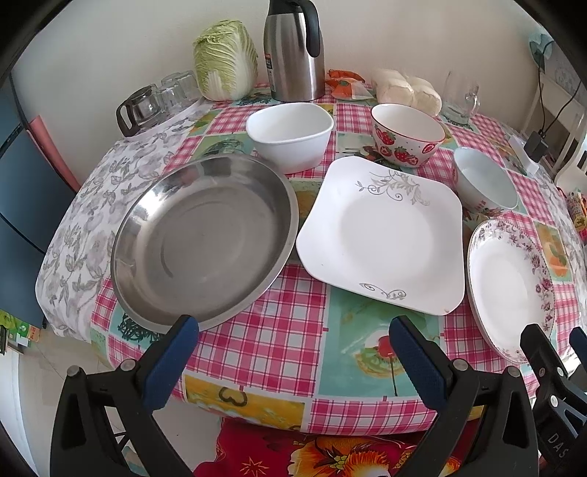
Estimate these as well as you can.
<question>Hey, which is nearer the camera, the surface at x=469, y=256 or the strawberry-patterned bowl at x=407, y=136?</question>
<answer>surface at x=469, y=256</answer>
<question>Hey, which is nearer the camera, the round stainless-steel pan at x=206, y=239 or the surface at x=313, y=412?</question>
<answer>surface at x=313, y=412</answer>
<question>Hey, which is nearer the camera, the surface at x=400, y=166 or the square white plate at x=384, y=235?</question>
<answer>square white plate at x=384, y=235</answer>
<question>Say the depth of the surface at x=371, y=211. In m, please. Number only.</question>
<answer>0.238</answer>
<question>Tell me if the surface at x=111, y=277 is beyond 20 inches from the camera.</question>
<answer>no</answer>
